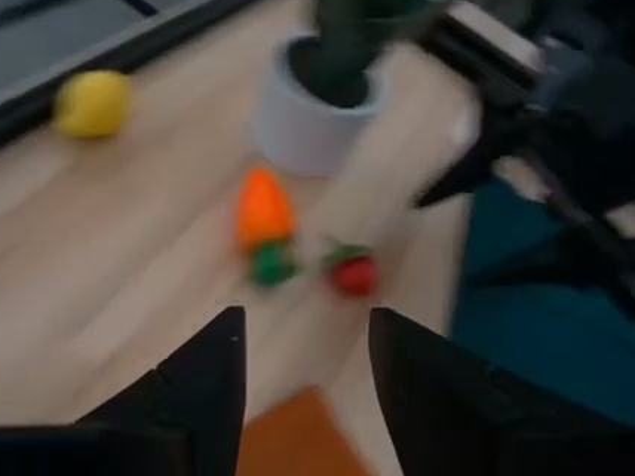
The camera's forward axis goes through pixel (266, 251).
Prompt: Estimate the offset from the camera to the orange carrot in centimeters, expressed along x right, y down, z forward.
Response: (-0.1, -2.8, 33.1)

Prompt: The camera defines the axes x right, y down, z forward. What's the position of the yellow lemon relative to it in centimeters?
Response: (-12.1, -10.3, 33.6)

